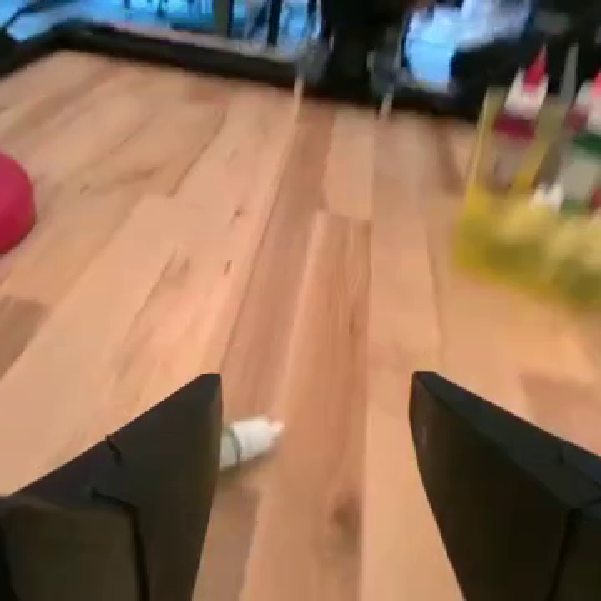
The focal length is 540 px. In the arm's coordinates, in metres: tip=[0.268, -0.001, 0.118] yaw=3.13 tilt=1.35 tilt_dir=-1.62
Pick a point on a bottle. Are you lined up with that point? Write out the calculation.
Bottle: at (252, 441)
Going straight down, the gripper lands: below the picture
Error right in the picture ~ -0.001 m
Error up in the picture ~ 0.082 m
Picture right, in the arm's axes = (cos(yaw), sin(yaw)) = (cos(3.13), sin(3.13)) = (-1.000, 0.012)
Picture up, in the arm's axes = (-sin(yaw), cos(yaw)) = (-0.012, -1.000)
Move = error right * picture right + error up * picture up = -0.001 * (-1.000, 0.012) + 0.082 * (-0.012, -1.000) = (0.000, -0.082) m
New position = tip + move = (0.268, -0.001) + (0.000, -0.082) = (0.268, -0.083) m
Length of the move = sqrt(0.000**2 + (-0.082)**2) = 0.082 m
Lined up (within 0.02 m)? 0.082 >= 0.02, so no
